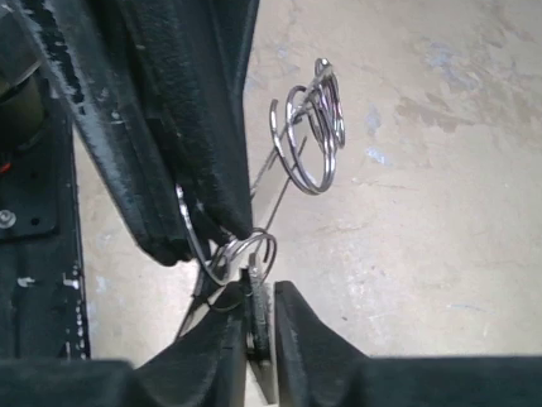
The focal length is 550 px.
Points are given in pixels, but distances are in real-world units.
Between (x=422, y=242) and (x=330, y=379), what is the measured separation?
0.376 metres

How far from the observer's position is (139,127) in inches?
3.11

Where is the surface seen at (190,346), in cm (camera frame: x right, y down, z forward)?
(-1.4, 2.4, 9.3)

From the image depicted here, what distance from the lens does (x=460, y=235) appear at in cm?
44.5

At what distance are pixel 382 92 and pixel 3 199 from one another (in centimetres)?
33.7

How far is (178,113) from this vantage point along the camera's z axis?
0.077 metres

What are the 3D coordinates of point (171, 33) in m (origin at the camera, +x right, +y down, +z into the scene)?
(-0.014, -0.023, 0.074)

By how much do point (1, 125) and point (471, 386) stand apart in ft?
1.351

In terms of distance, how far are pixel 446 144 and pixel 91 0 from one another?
0.455m

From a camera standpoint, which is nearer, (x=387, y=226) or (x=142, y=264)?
(x=142, y=264)

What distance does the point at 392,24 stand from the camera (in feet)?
1.857

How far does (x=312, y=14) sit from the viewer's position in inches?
21.96

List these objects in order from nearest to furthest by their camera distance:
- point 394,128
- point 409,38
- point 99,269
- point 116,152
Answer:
point 116,152 < point 99,269 < point 394,128 < point 409,38

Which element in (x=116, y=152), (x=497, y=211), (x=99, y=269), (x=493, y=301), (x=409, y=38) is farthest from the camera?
(x=409, y=38)

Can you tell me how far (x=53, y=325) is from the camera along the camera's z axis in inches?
14.31

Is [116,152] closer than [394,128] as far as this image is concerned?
Yes

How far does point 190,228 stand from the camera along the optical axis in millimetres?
88

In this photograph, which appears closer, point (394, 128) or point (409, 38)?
point (394, 128)

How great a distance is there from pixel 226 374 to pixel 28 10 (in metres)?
0.066

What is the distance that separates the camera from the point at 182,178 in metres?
0.084

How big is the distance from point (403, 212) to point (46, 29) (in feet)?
1.308

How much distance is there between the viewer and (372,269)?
41.8 cm

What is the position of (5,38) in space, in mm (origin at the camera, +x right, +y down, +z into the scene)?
(-158, -98, 320)
